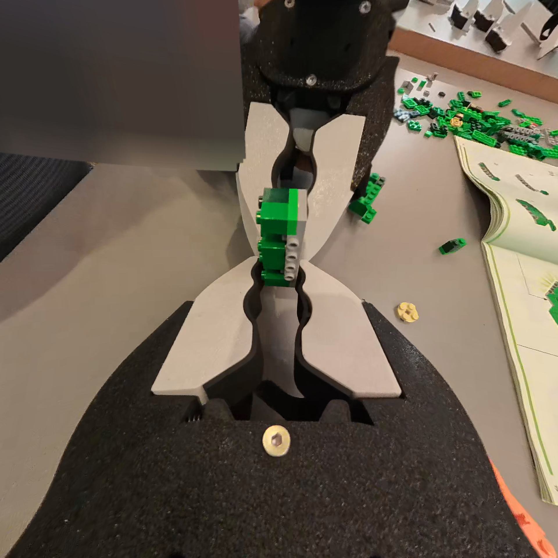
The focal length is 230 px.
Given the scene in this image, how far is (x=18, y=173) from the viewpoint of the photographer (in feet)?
0.509

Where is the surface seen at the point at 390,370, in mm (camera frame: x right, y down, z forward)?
(33, 27, 68)

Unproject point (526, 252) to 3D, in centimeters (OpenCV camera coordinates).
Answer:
(24.2, -2.6, 22.9)

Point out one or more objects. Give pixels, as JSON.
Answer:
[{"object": "green sub-assembly", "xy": [279, 238]}]

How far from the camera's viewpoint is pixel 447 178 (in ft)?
0.903

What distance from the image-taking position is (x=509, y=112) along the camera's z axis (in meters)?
0.387

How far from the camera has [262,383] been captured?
0.475 feet

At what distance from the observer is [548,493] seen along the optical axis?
13.8cm

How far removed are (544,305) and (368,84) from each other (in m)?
0.239

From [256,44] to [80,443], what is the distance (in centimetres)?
19.0

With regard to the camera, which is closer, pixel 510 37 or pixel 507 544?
pixel 507 544

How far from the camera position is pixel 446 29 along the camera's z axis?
0.444 m

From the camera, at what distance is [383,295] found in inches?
7.41

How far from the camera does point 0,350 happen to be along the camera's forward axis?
0.131 m

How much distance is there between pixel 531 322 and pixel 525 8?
0.574m

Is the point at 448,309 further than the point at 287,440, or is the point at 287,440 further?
the point at 448,309

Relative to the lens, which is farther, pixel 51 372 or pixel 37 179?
pixel 37 179

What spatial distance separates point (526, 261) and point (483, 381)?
5.71 inches
